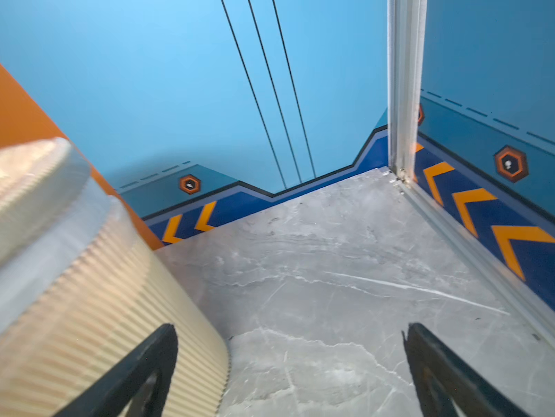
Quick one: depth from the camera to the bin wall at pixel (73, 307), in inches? ~6.1 inches
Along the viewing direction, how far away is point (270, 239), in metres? ~0.473 metres
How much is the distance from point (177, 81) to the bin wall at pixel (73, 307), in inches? ~13.7 inches
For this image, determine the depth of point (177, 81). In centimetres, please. ~39.0 centimetres
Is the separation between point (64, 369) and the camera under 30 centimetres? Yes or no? yes
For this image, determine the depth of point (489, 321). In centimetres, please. ~26.6 centimetres
